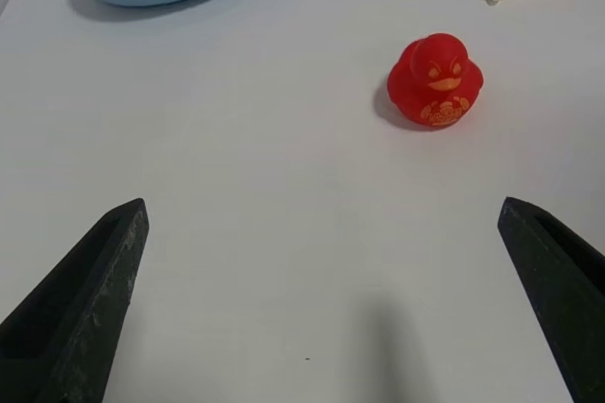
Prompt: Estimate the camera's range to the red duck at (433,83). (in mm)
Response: 220 millimetres

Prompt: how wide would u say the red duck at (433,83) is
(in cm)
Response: 3.8 centimetres

